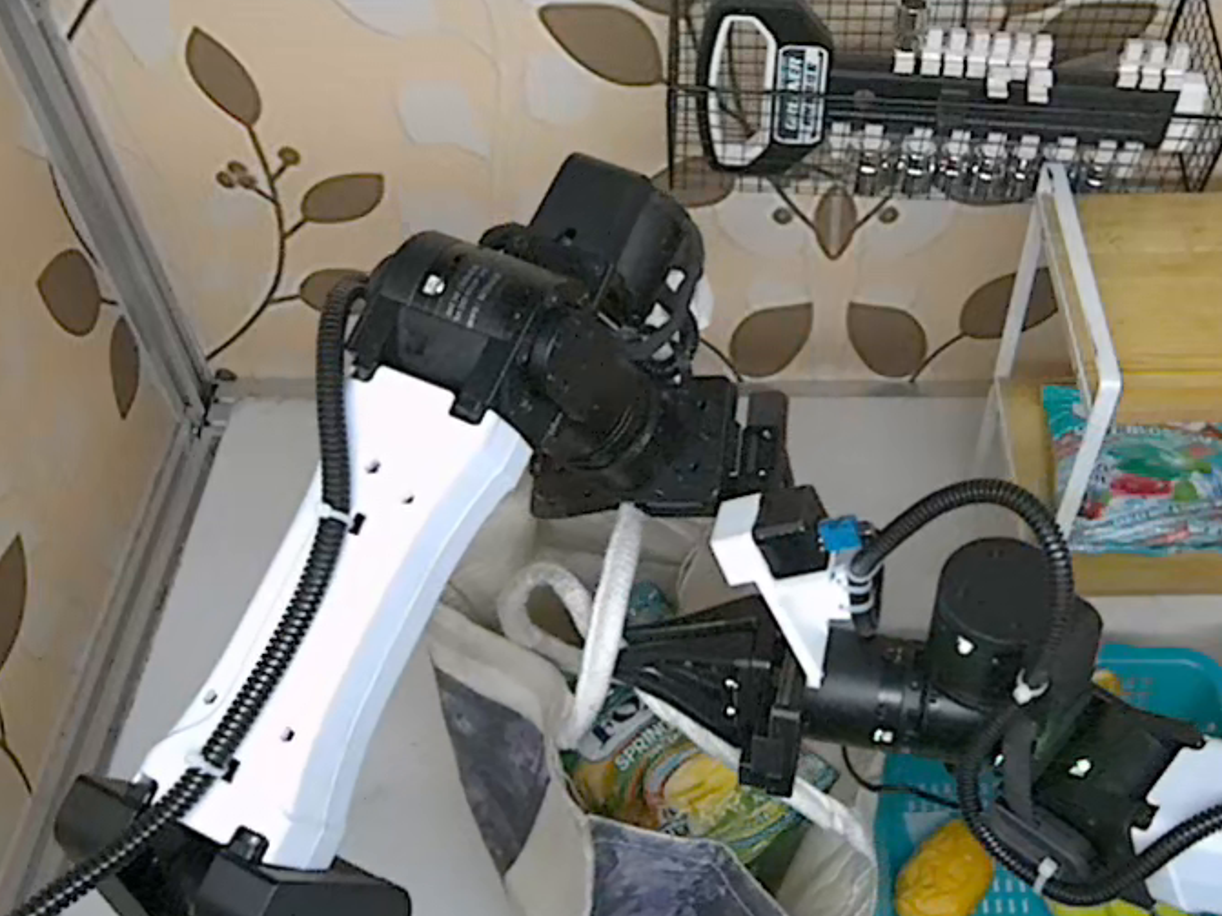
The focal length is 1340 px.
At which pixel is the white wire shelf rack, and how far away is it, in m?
(1221, 376), 0.776 m
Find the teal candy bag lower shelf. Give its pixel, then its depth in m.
(1153, 490), 0.902 m
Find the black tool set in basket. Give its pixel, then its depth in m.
(955, 115), 0.852 m
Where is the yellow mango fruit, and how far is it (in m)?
(936, 893), 0.872 m
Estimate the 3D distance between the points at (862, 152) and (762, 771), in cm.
44.5
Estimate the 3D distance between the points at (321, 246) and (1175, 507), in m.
0.73
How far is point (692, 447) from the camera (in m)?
0.66
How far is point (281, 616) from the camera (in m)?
0.48
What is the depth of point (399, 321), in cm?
50.6
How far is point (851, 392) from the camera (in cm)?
125.3
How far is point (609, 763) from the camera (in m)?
0.84
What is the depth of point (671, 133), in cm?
85.2
